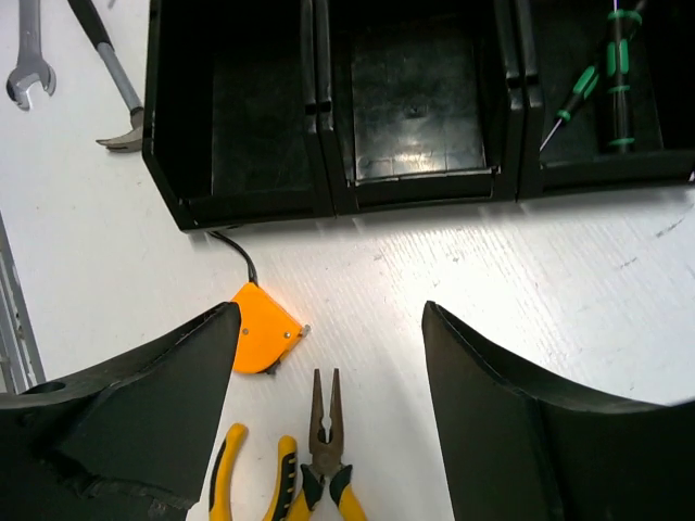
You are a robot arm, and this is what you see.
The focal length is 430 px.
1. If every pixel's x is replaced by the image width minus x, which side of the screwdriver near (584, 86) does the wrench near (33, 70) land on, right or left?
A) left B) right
B)
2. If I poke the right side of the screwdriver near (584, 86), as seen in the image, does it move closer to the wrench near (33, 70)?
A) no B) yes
B)
